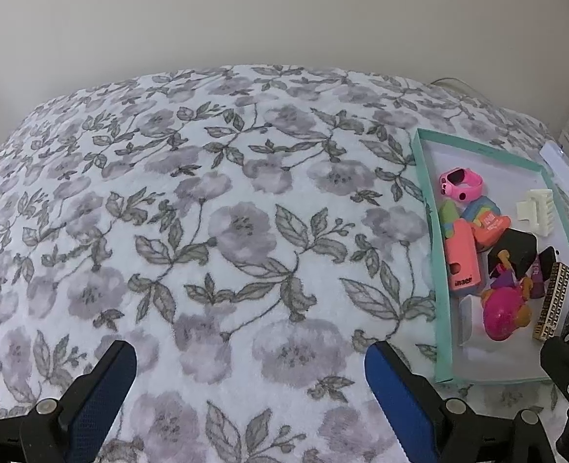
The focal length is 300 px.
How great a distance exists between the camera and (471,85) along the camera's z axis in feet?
1.580

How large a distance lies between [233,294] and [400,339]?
5.95 inches

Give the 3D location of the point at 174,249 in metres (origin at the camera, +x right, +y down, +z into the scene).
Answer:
(-0.108, 0.017, 0.283)

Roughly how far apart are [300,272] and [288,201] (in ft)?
0.272

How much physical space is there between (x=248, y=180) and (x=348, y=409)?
251 millimetres

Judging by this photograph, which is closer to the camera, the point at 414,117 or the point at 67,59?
the point at 414,117

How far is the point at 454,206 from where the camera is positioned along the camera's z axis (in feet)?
0.897

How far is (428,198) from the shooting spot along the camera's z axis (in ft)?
0.955

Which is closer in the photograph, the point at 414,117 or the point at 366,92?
the point at 414,117

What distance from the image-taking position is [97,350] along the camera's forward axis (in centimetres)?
22.1

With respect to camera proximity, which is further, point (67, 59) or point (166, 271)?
point (67, 59)

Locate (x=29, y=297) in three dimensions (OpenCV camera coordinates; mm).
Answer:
(-295, 70, 250)

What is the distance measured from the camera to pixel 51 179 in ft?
1.206

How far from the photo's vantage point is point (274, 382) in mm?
211

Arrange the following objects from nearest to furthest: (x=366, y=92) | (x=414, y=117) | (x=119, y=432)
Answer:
(x=119, y=432) → (x=414, y=117) → (x=366, y=92)

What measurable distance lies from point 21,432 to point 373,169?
36.7cm

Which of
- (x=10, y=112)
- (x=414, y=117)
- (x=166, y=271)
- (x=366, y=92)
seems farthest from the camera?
(x=10, y=112)

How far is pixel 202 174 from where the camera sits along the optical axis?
0.342m

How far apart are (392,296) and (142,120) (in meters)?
0.441

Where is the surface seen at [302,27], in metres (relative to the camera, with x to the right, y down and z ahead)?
(0.045, -0.387, 0.473)

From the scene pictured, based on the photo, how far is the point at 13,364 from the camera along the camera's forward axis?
0.661 ft

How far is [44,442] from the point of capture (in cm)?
4.1

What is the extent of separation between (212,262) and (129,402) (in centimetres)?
15.0
